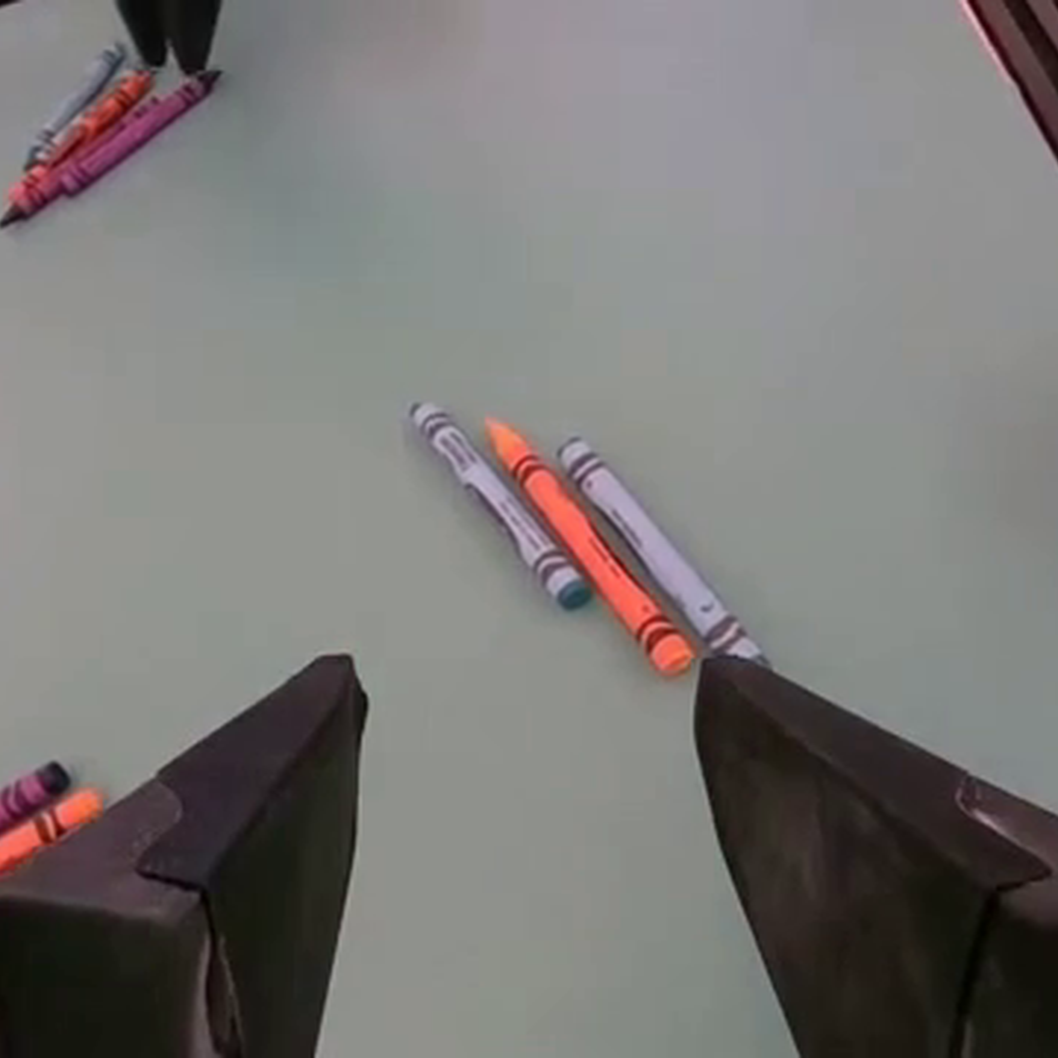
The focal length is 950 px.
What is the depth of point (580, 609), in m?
0.24
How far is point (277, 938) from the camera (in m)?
0.07
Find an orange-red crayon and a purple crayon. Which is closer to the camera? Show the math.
Orange-red crayon: at (662, 645), depth ≈ 22.2 cm
Purple crayon: at (160, 113), depth ≈ 42.2 cm
Compare the depths: 22.2 < 42.2
Answer: orange-red crayon
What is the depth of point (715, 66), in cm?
32.5
